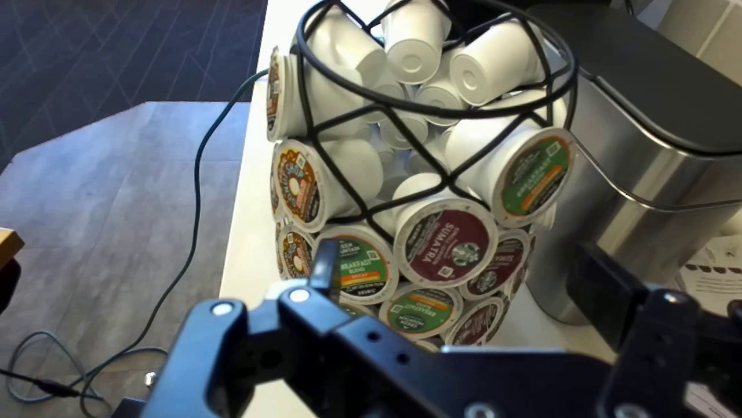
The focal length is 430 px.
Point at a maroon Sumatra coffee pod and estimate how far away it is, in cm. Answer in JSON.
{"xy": [480, 288], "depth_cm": 24.4}
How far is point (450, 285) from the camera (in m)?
0.213
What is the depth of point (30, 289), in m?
1.361
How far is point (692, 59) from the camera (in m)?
0.353
